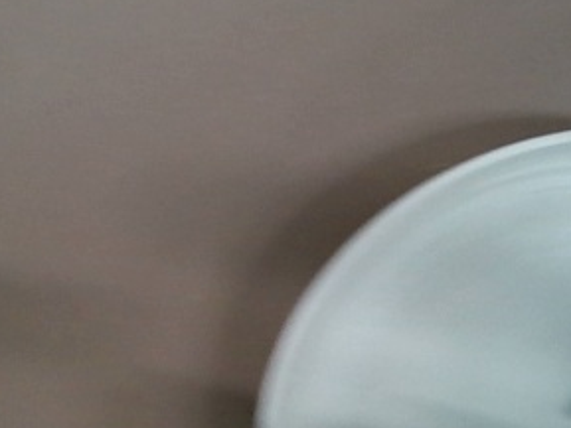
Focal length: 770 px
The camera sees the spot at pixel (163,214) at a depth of 24.6 centimetres.
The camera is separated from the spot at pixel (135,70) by 23.7 centimetres.
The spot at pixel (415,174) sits 24.4 centimetres from the camera.
